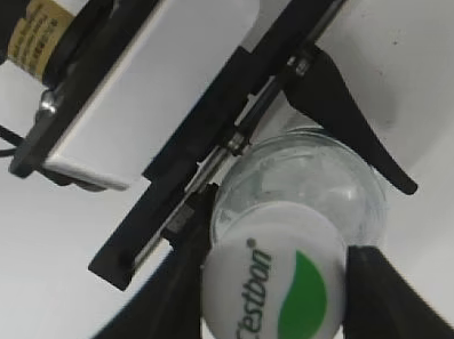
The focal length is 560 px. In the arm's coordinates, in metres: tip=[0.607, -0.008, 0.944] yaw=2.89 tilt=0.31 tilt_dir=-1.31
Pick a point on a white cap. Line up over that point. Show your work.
White cap: pixel (275, 300)
Spot straight below the gripper: (275, 288)
Error right in the image ≈ 0.003 m
Error up in the image ≈ 0.005 m (measured in the arm's xy plane; from this camera angle, the point appears below the landing spot)
Image right, in the arm's axes = (cos(yaw), sin(yaw)) = (cos(2.89), sin(2.89)) = (-0.969, 0.249)
Image up, in the arm's axes = (-sin(yaw), cos(yaw)) = (-0.249, -0.969)
Move = error right × image right + error up × image up = 0.003 × (-0.969, 0.249) + 0.005 × (-0.249, -0.969) = (-0.004, -0.004) m
Goal = tip + move = (0.607, -0.008) + (-0.004, -0.004) = (0.603, -0.012) m
Distance to move = √((-0.004)² + (-0.004)²) = 0.006 m
Lined up to begin with (within 0.02 m)? 0.006 < 0.02, so yes
